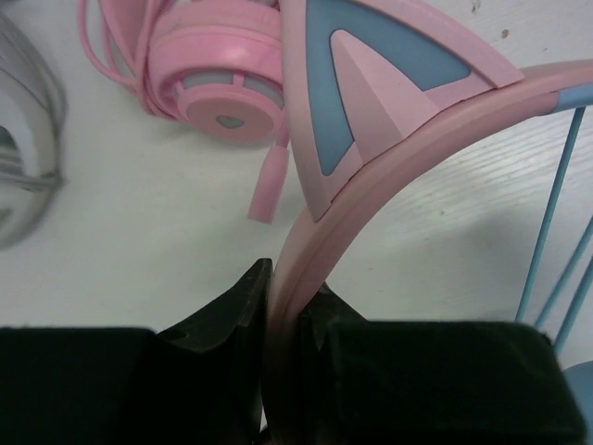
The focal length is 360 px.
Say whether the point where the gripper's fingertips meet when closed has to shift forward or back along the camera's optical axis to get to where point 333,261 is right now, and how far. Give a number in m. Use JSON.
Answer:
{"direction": "back", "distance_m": 0.058}

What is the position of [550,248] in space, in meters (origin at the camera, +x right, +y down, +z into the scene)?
(0.167, 0.014, 0.238)

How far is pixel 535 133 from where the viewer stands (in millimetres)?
236

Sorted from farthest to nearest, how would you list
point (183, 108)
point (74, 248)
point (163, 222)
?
point (74, 248)
point (163, 222)
point (183, 108)

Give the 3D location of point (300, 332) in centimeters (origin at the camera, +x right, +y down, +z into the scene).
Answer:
(0.0, 2.7, 9.4)

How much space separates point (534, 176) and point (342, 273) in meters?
0.145

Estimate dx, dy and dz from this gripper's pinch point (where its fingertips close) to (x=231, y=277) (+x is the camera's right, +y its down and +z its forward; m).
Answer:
(-0.048, 0.024, 0.139)

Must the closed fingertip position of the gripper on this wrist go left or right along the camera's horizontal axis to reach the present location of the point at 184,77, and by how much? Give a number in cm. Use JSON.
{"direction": "left", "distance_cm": 5.6}

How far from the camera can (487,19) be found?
0.239 m

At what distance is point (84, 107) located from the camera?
0.310 meters

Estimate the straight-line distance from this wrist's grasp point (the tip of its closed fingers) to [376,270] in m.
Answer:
0.131

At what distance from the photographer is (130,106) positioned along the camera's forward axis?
301 mm

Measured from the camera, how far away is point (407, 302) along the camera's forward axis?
0.260 metres

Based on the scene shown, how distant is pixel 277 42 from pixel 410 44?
0.120 m

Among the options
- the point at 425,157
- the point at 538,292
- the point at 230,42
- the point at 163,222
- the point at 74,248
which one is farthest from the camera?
the point at 74,248

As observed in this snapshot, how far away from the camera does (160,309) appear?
30.4 cm

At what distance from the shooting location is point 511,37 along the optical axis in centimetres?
23.6

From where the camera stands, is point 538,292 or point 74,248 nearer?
point 538,292

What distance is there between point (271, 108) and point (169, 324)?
0.200 metres

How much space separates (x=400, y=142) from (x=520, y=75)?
0.096ft

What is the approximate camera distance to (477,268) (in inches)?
9.78

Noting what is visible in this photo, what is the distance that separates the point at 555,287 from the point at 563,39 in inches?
6.34

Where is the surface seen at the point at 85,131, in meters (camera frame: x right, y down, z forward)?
(-0.185, -0.084, 0.311)

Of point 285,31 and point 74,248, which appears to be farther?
point 74,248

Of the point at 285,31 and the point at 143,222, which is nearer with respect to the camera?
the point at 285,31

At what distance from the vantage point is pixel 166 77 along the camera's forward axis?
194 mm

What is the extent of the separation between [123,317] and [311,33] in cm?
30.3
